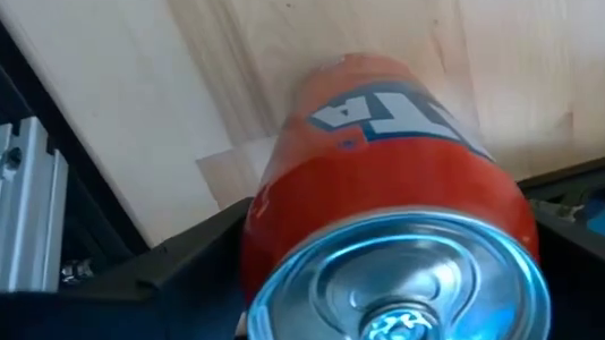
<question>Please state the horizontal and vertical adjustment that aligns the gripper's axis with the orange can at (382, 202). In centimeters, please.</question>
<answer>Left by 0.5cm and up by 2.5cm.</answer>
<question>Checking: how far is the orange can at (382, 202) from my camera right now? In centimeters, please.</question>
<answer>6.5cm.</answer>
